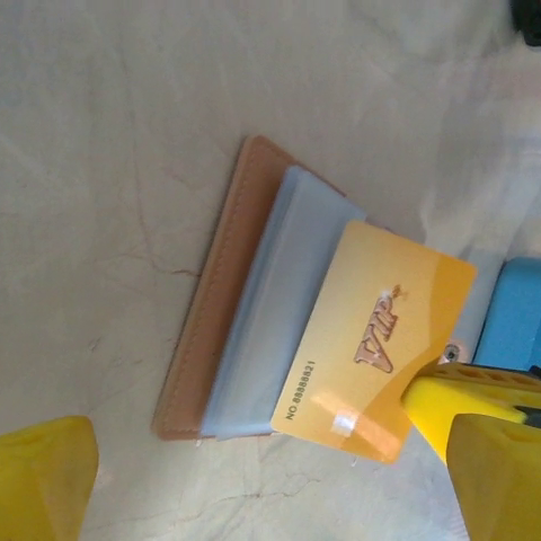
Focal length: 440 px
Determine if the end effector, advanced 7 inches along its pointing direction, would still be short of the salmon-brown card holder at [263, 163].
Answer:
No.
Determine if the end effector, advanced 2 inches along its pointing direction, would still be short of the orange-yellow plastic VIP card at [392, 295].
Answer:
Yes.
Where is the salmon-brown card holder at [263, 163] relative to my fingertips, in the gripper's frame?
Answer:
0.1 inches left, then 1.5 inches up, then 3.4 inches forward.
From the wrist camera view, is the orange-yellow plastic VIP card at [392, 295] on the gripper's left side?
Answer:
No.
